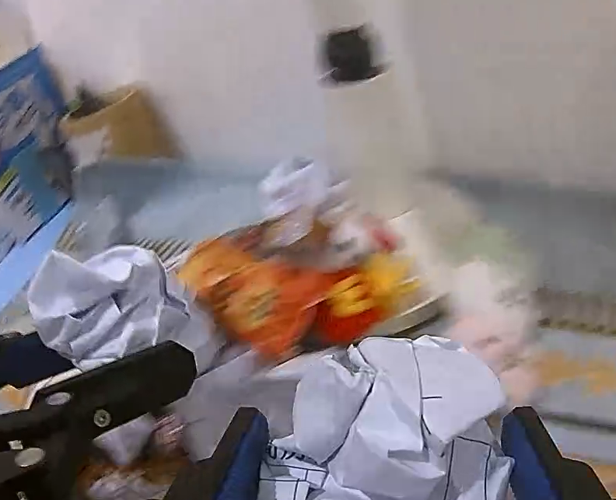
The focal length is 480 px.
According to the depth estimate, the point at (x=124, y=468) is 8.6 in from the camera.
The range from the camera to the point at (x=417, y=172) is 14.8 in.
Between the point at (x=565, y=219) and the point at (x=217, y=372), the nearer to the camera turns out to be the point at (x=217, y=372).
